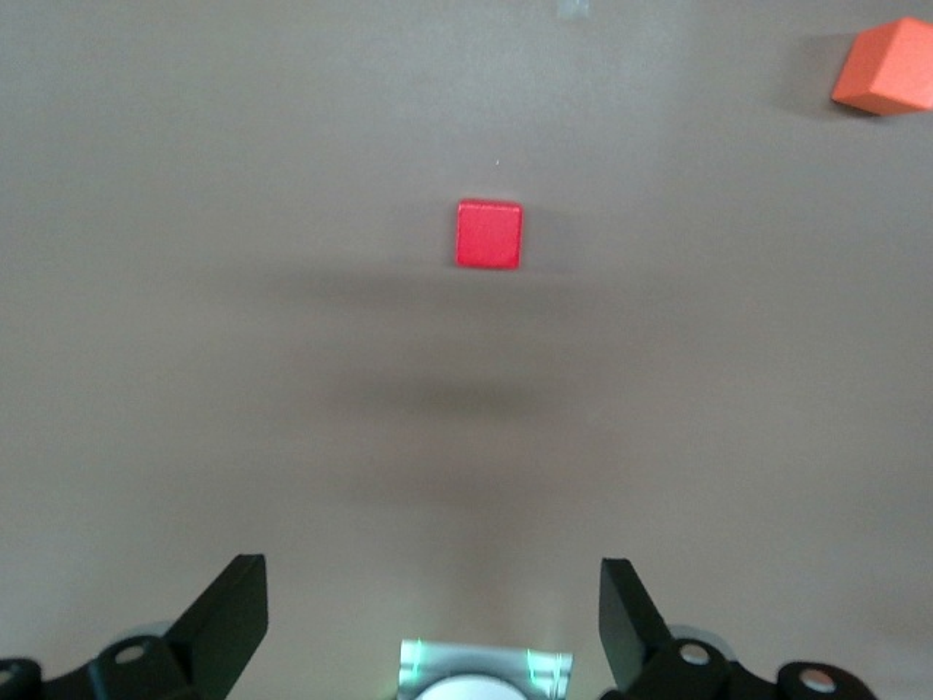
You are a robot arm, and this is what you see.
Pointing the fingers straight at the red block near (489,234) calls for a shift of 2.4 cm to the right and 13.1 cm up.
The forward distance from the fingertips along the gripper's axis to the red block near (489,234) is 27.9 cm.
